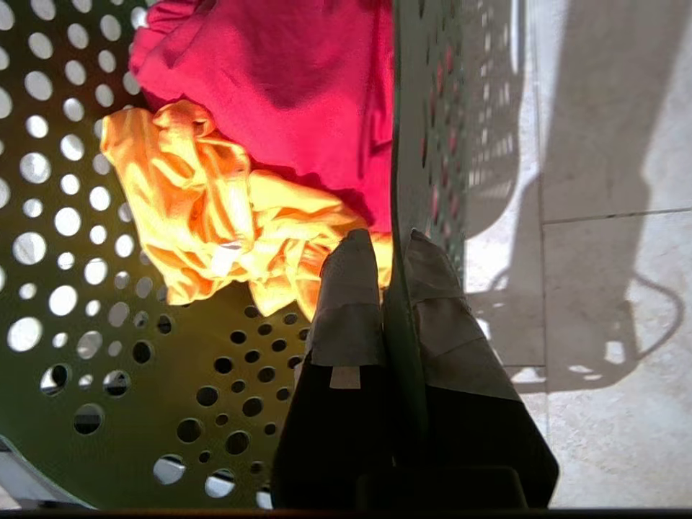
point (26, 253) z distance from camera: 23.3 centimetres
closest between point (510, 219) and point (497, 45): point (497, 45)
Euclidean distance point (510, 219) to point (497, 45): 15.9 centimetres
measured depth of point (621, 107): 36.9 centimetres
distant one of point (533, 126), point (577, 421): point (577, 421)
